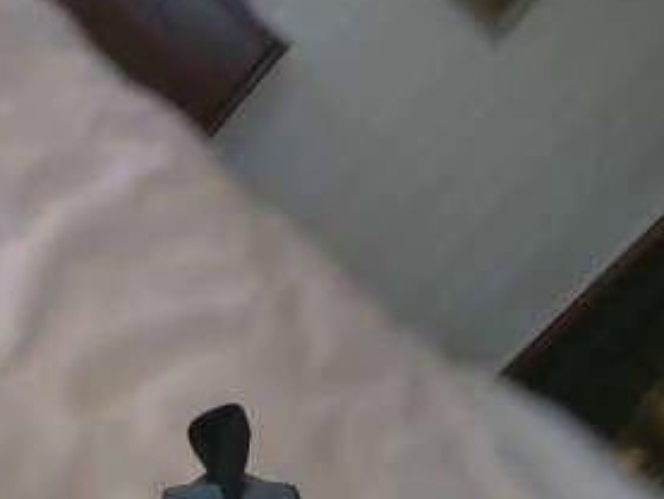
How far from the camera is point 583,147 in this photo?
3738 mm

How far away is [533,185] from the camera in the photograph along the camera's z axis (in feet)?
12.295

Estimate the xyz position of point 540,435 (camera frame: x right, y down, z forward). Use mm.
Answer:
(327, 298, 1576)

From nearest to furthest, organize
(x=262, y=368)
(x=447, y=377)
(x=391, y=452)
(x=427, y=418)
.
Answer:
(x=262, y=368) < (x=391, y=452) < (x=427, y=418) < (x=447, y=377)

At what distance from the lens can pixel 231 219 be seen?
1.157 metres

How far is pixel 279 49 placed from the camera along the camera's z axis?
9.876 ft

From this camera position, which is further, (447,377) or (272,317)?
(447,377)

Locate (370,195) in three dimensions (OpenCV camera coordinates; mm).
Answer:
(134, -201, 3661)

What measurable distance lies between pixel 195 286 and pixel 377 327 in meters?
0.636

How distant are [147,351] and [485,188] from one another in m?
3.220

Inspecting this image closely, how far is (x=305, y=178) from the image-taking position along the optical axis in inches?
142.03

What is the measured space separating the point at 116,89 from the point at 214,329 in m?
0.716

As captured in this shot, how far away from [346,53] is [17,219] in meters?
2.993

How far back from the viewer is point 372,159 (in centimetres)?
362.6

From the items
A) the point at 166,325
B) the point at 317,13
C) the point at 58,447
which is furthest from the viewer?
the point at 317,13

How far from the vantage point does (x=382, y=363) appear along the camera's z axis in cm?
119.6

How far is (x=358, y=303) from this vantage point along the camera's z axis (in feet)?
4.732

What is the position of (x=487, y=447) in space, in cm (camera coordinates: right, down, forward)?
(18.8, 24.5, 120.5)

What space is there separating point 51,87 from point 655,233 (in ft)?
10.112

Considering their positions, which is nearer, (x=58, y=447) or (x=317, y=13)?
(x=58, y=447)

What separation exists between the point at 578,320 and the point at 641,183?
563mm

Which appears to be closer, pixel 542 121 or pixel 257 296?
pixel 257 296

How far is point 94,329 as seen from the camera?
55.5 cm
